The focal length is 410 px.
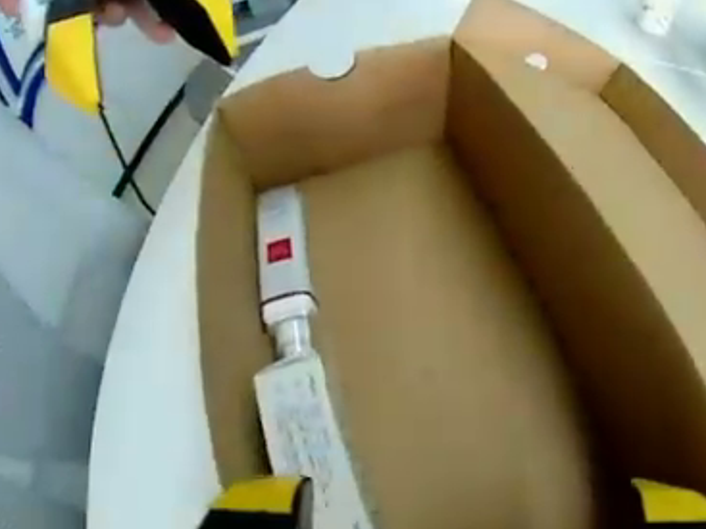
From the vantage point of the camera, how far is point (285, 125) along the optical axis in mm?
246

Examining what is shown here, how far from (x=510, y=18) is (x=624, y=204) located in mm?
156

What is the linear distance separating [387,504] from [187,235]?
0.229 metres

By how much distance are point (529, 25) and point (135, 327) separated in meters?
0.337

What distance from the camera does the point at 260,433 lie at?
0.494 ft

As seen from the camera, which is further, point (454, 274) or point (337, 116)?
point (337, 116)

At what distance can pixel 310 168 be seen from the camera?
10.91 inches

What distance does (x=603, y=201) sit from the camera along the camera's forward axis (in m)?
0.140

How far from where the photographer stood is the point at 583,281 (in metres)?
0.155

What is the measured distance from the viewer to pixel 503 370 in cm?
19.0

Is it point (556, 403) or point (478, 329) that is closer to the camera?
point (556, 403)

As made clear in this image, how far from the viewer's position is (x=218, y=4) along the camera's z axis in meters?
0.161

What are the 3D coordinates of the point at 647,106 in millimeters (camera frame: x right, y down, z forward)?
(210, -127, 229)

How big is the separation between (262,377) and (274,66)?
37.9 centimetres

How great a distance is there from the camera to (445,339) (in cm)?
20.5

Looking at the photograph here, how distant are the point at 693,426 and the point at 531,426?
8.6 cm

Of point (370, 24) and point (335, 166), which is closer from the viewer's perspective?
point (335, 166)

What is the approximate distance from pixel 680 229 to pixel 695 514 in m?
0.164

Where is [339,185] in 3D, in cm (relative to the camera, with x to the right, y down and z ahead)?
(-1.1, -5.4, 27.9)

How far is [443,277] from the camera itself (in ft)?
0.739

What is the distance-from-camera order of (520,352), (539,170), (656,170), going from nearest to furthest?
(539,170) → (520,352) → (656,170)

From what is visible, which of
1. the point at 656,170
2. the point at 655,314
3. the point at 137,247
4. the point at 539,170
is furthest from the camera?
the point at 137,247

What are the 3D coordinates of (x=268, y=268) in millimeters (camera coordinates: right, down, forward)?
(-46, 2, 218)
